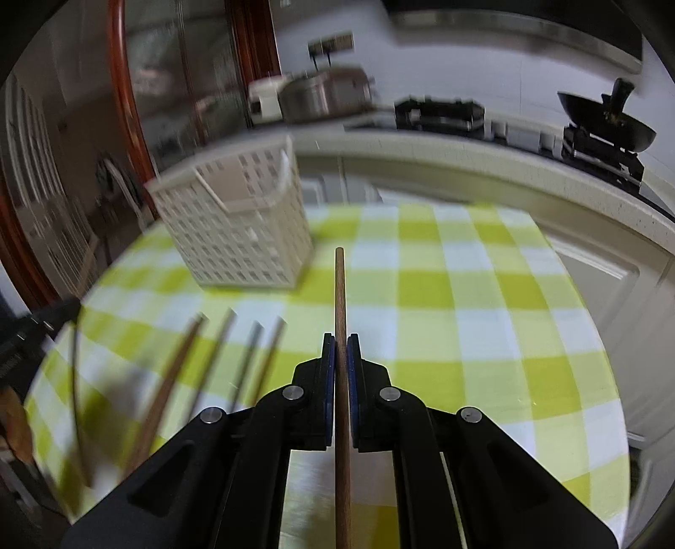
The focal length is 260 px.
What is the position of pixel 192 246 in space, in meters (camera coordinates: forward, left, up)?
(0.257, 0.165, 0.037)

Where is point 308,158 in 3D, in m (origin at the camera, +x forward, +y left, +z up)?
(0.600, 0.078, 0.302)

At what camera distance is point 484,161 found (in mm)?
339

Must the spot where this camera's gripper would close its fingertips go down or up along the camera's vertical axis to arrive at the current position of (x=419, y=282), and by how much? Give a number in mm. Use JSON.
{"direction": "up", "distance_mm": 33}

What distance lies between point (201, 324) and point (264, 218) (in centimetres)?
14.0

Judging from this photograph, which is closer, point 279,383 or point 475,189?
point 279,383

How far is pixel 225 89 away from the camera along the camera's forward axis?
1.02 meters

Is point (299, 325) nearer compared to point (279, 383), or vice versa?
point (279, 383)

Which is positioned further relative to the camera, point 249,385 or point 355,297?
point 355,297

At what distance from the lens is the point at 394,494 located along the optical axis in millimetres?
120

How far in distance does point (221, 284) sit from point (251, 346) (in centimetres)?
10.5

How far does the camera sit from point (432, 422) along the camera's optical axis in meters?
0.07

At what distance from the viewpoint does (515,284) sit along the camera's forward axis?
0.24 meters

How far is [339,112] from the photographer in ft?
2.46

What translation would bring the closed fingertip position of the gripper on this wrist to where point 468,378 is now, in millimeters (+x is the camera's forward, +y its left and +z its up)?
(47, -100, -41)

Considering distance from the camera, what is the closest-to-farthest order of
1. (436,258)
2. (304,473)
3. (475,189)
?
1. (304,473)
2. (436,258)
3. (475,189)

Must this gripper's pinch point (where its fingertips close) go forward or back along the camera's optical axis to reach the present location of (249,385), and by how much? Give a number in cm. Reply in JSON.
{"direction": "forward", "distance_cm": 6.7}

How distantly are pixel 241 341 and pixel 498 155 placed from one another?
1.418 ft

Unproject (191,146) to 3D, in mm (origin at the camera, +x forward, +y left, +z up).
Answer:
(1019, 738, 659)

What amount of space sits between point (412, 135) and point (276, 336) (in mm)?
429

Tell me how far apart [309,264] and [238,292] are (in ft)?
0.30

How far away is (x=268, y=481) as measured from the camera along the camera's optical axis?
4.4cm

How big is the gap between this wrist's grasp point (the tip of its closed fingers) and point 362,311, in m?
0.12

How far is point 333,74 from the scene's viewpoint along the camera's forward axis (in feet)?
2.15

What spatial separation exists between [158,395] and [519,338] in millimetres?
343

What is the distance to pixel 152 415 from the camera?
171 mm

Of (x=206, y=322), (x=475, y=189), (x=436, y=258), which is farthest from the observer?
(x=475, y=189)
